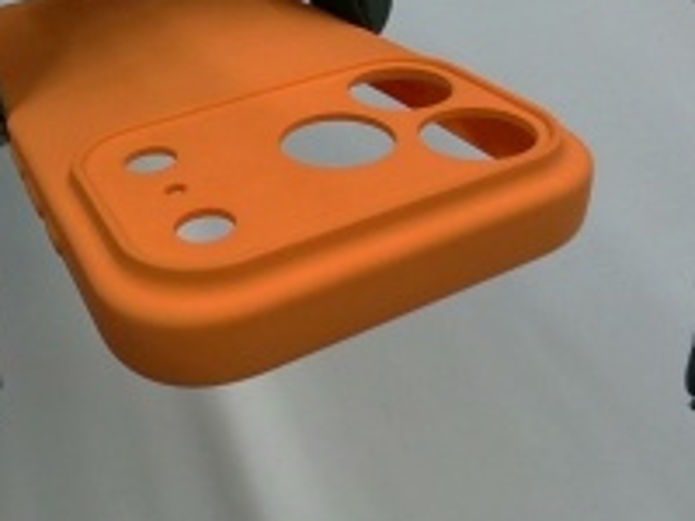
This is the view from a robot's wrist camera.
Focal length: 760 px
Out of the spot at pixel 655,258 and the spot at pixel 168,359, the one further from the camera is the spot at pixel 655,258.
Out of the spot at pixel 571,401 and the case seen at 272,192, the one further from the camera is the spot at pixel 571,401.
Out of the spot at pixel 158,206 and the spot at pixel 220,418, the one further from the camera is the spot at pixel 220,418.
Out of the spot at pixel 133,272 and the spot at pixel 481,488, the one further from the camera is the spot at pixel 481,488.
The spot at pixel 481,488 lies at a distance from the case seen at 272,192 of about 16.5 cm.
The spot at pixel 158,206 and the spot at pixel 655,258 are 27.1 cm apart.
